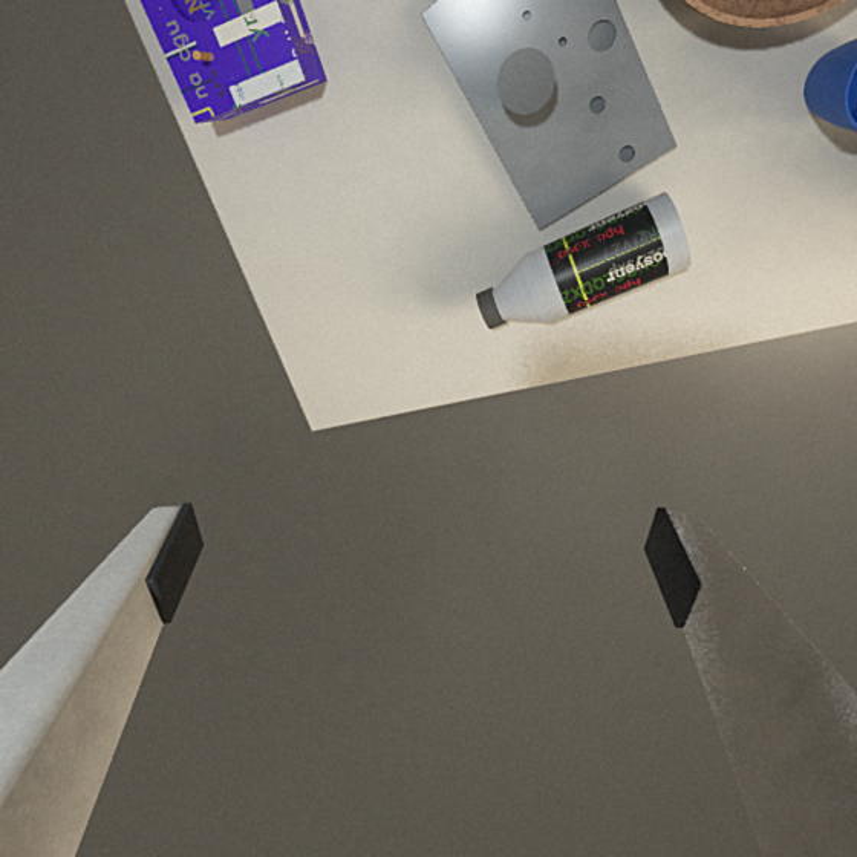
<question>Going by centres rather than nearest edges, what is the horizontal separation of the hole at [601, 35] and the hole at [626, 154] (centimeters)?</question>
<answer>7 centimeters</answer>
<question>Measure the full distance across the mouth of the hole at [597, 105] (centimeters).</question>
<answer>1 centimeter</answer>
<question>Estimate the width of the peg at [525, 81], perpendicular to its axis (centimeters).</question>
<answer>4 centimeters</answer>
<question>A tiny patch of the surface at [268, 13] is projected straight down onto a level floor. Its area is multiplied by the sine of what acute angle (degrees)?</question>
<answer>90 deg</answer>
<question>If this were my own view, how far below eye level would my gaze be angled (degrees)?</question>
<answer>59 deg</answer>
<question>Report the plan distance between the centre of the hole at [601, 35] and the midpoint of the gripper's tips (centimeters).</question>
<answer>12 centimeters</answer>
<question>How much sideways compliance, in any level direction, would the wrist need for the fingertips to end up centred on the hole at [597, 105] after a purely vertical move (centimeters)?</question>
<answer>9 centimeters</answer>
